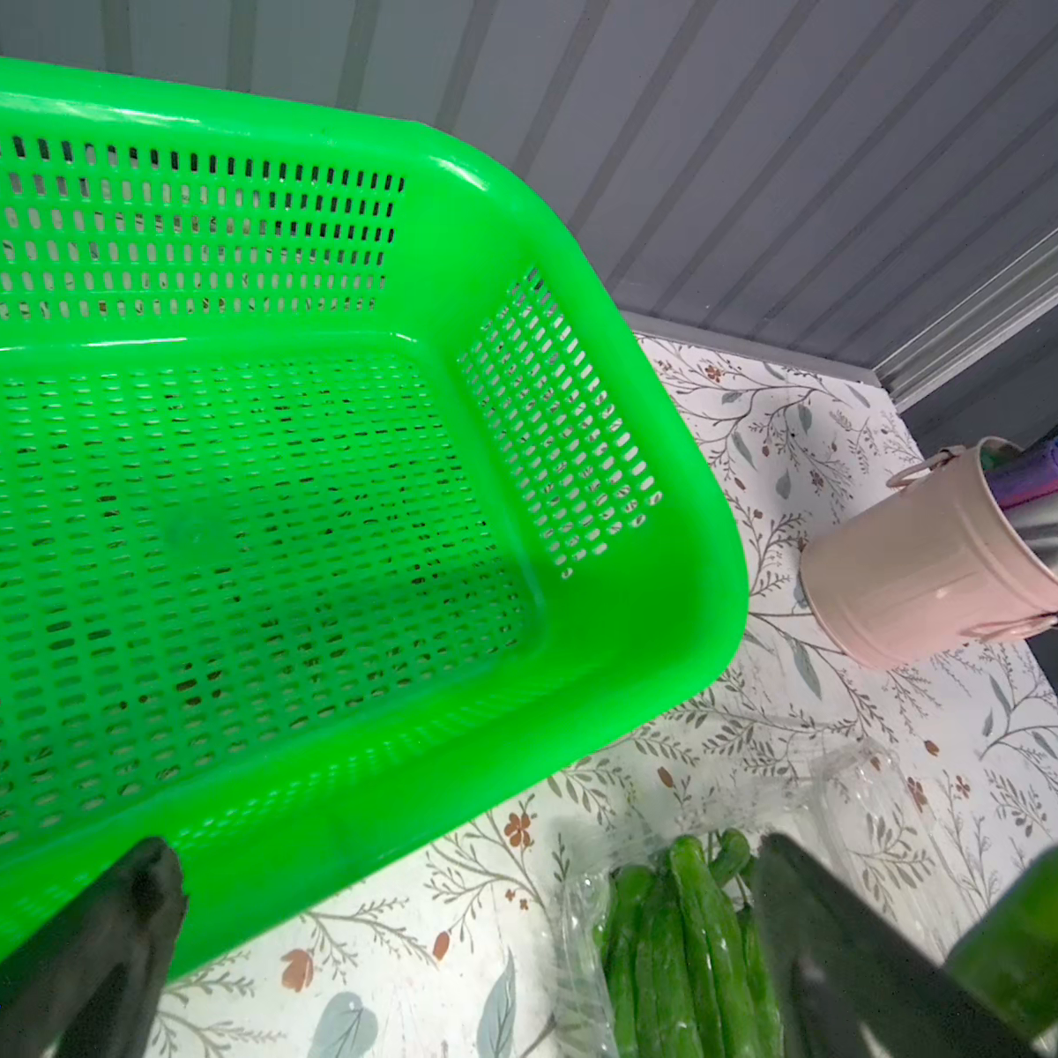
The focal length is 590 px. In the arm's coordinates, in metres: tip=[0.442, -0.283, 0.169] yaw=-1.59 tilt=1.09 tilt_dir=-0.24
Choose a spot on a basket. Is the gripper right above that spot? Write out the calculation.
Basket: at (668, 550)
Spot straight below the gripper: (360, 889)
Gap right in the image ~ 0.122 m
Gap up in the image ~ 0.118 m
Image right, in the arm's axes = (cos(yaw), sin(yaw)) = (cos(-1.59), sin(-1.59)) = (-0.019, -1.000)
Image up, in the arm's axes = (-sin(yaw), cos(yaw)) = (1.000, -0.019)
Move = gap right * image right + gap up * image up = 0.122 * (-0.019, -1.000) + 0.118 * (1.000, -0.019) = (0.116, -0.124) m
Target = tip + move = (0.442, -0.283) + (0.116, -0.124) = (0.558, -0.407) m
Distance to move = sqrt(0.116**2 + (-0.124)**2) = 0.170 m
Lined up (within 0.02 m)? 0.170 >= 0.02, so no
